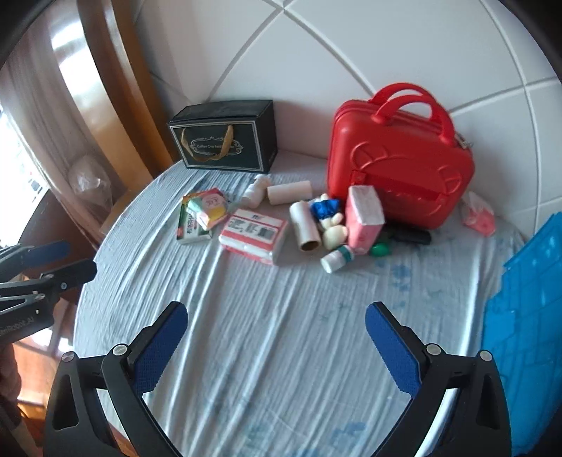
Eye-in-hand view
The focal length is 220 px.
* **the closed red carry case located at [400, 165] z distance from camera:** 32.0 centimeters
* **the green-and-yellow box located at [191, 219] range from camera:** 48.5 centimeters
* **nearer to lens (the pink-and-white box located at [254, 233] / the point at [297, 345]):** The point at [297, 345]
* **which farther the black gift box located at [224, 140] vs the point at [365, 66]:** The black gift box located at [224, 140]
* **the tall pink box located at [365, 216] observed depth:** 34.0 centimeters
